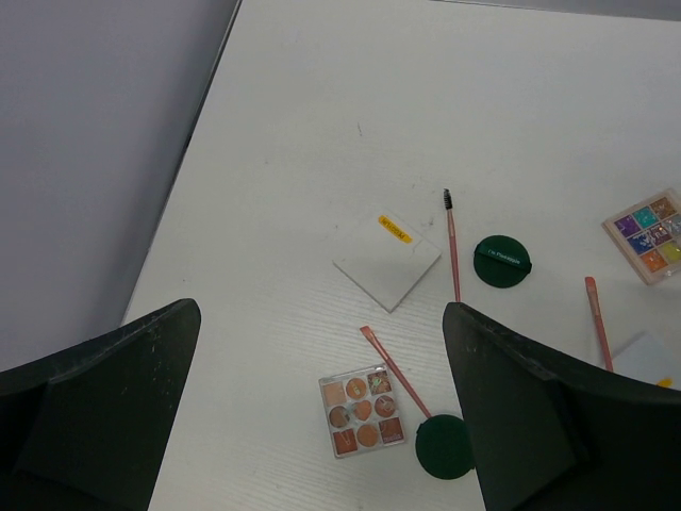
> Where does the white card near (x=384, y=256) sit laterally compared with the fingertips?
Right by 51 mm.
> fingertips to the palette near (x=360, y=404), forward component along the gripper's axis only?
About 56 mm.
> You're trying to reach the palette near (x=360, y=404). Move left or right?
Right.
> Distance from the jaw tips to the white card near (x=384, y=256) along the approach axis?
About 179 mm.
